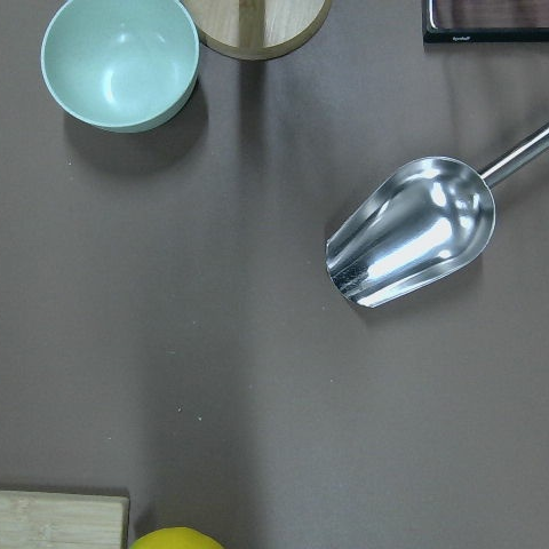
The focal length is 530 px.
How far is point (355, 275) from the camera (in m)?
0.457
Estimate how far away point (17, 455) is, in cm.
45.5
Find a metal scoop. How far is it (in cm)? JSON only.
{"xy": [424, 223], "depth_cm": 45.2}
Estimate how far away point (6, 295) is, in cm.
47.5
